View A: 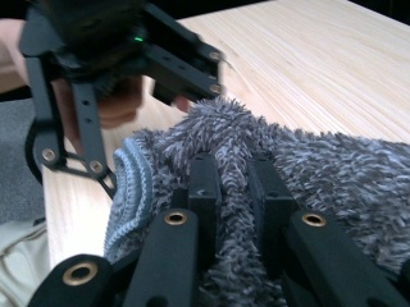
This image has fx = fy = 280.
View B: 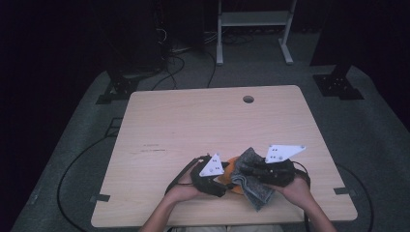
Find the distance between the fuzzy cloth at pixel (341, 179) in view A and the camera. About 0.092m.
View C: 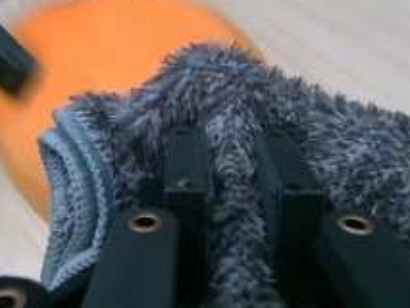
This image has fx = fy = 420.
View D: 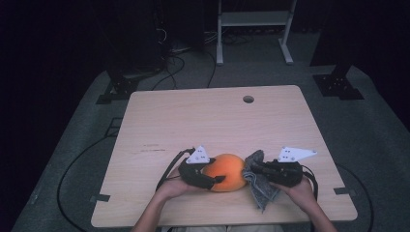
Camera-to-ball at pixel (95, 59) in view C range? The ball at pixel (95, 59) in view C sits about 0.149m away.
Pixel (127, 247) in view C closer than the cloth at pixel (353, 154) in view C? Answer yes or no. Yes.
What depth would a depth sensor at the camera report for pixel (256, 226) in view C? Maybe 0.082m.
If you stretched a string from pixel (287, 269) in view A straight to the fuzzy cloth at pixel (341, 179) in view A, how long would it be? Straight line: 0.038m.
